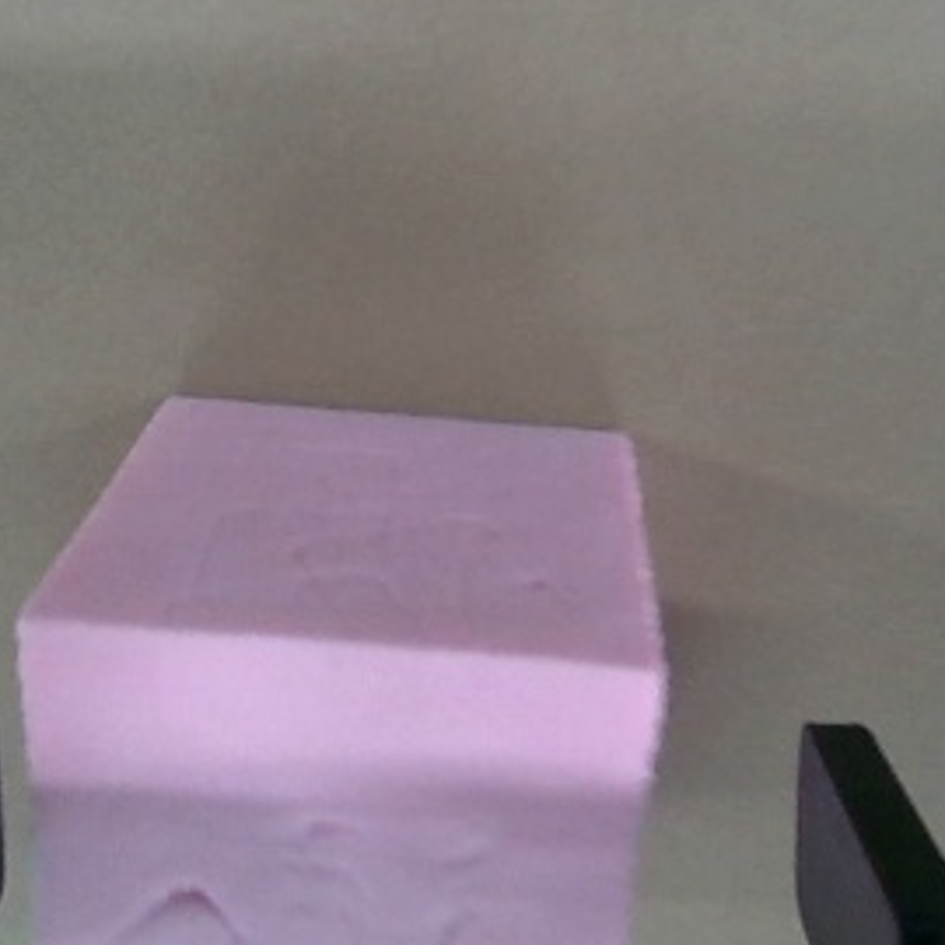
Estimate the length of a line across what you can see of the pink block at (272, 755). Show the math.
Actual span ≈ 5.8 cm
Endpoints: (29, 755), (652, 755)
Apparent span = 652 − 29 = 623 px
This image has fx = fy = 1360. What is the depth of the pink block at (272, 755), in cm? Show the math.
Depth = focal length × actual span / apparent span = 1360 × 5.8 / 623 = 12.7 cm
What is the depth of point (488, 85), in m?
0.168
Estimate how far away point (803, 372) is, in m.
0.175
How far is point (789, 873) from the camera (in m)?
0.189
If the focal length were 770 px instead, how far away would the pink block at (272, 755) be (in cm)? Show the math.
Depth = focal length × actual span / apparent span = 770 × 5.8 / 623 = 7.2 cm
